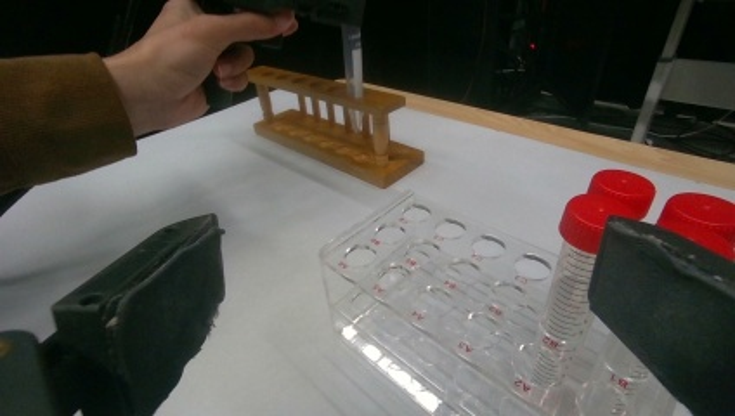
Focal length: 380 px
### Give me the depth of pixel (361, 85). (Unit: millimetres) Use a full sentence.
The distance from the camera to pixel (361, 85) is 360 mm.

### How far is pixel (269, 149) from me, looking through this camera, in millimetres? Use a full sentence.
In this image, the depth of pixel (269, 149) is roughly 476 mm.

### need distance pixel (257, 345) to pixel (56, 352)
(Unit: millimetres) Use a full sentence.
The distance separating pixel (257, 345) and pixel (56, 352) is roughly 200 mm.

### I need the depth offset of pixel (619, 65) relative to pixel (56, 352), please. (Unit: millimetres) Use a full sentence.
Taking pixel (56, 352) as the reference, pixel (619, 65) is farther away by 1677 mm.

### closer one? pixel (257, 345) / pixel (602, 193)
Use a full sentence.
From the camera's viewpoint, the closer of pixel (257, 345) and pixel (602, 193) is pixel (602, 193).

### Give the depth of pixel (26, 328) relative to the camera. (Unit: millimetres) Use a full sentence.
Pixel (26, 328) is at a depth of 270 mm.

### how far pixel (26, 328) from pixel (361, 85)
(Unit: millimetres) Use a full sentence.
The distance from pixel (26, 328) to pixel (361, 85) is 328 mm.

